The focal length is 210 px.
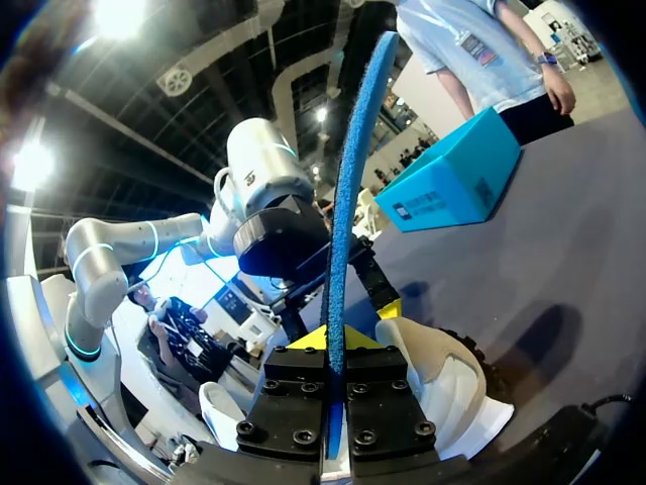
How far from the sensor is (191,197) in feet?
17.141

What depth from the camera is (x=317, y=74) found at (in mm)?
4868

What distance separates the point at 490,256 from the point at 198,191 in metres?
7.134

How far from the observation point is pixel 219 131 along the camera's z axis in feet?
14.991

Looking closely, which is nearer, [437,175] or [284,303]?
[284,303]

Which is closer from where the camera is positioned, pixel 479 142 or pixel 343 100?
pixel 479 142

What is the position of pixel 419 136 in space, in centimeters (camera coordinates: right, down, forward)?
(279.3, -378.9, 613.5)

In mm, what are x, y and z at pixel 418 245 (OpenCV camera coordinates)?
(195, -8, 487)

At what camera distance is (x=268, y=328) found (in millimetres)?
4216

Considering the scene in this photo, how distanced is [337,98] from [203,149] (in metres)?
4.997

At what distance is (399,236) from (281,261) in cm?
52.9

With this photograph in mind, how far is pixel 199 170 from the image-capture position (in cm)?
506.6

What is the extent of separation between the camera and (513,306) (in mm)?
158

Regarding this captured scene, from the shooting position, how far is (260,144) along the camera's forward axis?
253mm

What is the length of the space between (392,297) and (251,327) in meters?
4.710

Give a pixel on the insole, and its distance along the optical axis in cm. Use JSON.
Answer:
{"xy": [353, 172], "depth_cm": 7.3}

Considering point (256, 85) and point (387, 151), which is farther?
point (387, 151)

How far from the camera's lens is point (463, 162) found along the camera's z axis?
302 millimetres
